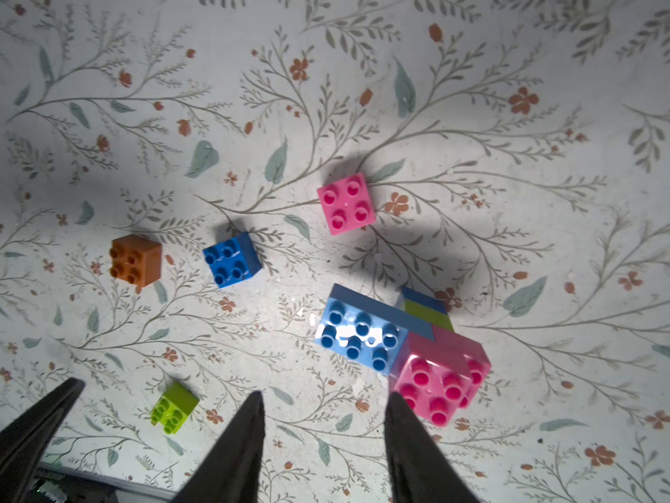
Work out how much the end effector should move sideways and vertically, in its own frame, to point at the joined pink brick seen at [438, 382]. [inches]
In the gripper's frame, pointing the fingers straight at the joined pink brick seen at [438, 382] calls for a shift of 2.1 inches to the right and 1.3 inches down.
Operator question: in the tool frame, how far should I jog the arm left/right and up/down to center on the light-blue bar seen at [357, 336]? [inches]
The in-plane displacement from the gripper axis to the light-blue bar seen at [357, 336] amounts to 0.6 inches to the right and 1.1 inches down.
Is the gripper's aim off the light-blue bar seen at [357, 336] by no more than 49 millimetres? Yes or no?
Yes.
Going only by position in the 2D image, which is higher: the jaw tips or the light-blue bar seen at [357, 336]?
The light-blue bar seen at [357, 336] is higher in the 2D image.
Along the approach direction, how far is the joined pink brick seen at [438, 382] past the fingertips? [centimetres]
Estimated 3.5 centimetres.
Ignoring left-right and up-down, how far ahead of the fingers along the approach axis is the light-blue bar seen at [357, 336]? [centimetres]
I'd say 6.2 centimetres.
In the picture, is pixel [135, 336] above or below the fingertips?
In the picture, pixel [135, 336] is above the fingertips.
